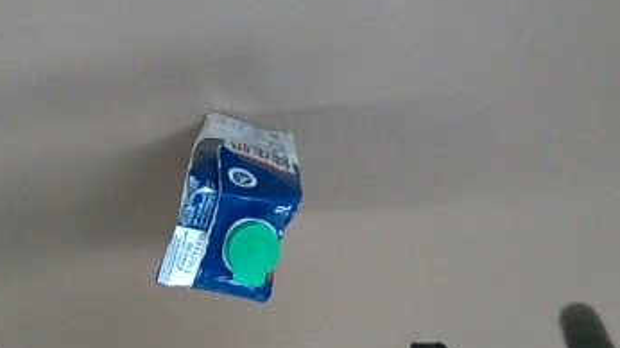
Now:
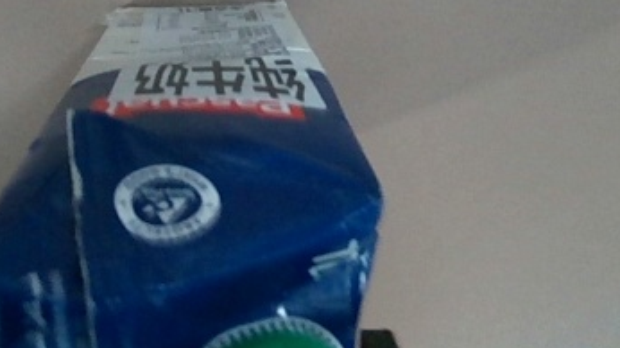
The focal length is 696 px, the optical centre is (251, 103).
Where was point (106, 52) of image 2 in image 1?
[213, 131]
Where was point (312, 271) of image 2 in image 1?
[276, 210]
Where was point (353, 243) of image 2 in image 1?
[290, 206]
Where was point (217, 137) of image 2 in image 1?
[259, 168]
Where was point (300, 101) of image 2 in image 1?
[287, 169]
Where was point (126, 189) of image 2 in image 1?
[232, 170]
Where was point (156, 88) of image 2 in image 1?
[239, 149]
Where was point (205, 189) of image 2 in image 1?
[253, 178]
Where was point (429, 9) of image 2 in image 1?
[360, 161]
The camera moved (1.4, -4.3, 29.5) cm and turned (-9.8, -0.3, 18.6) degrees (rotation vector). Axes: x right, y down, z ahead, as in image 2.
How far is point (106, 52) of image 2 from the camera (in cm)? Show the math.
Match in image 1: (213, 131)
Lens distortion: small
With the camera's turn undone = (213, 131) rotated by (9.8, 0.3, -18.6) degrees = (208, 24)
Shift in x = 208 - 106 = 102 px
Pixels from centre = 208 - 251 = -43 px
Depth = (focal length * move right - pixels from centre * move ahead) / shift = (696 * 1.4 - (-43) * 29.5) / 102 = (974.4 - (-1268.5)) / 102 = 2242.9 / 102 = 22.0 cm
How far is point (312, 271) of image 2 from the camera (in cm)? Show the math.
Match in image 1: (276, 210)
Lens distortion: small
With the camera's turn undone = (276, 210) rotated by (9.8, 0.3, -18.6) degrees = (293, 78)
Shift in y = 78 - 271 = -193 px
Pixels from centre = 78 - 103 = -25 px
Depth = (focal length * move down - pixels from centre * move ahead) / shift = (696 * (-4.3) - (-25) * 29.5) / (-193) = (-2992.8 - (-737.5)) / (-193) = -2255.3 / (-193) = 11.7 cm
